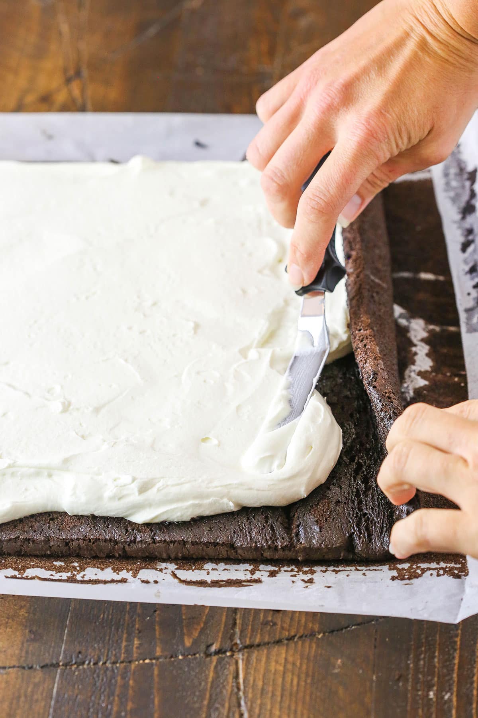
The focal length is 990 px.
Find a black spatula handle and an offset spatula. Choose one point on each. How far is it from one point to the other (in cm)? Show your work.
Black spatula handle: pixel (330, 257), depth ≈ 57.4 cm
Offset spatula: pixel (312, 332), depth ≈ 57.3 cm
Gap in the image plane ≈ 4.5 cm
Depth gap = 57.4 - 57.3 = 0.1 cm
Total distance = sqrt(gap in the image plane^2 + depth gap^2) = sqrt(4.5^2 + 0.1^2) = 4.5 cm
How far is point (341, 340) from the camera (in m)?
0.582
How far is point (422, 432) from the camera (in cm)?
44.8
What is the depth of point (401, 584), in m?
0.514
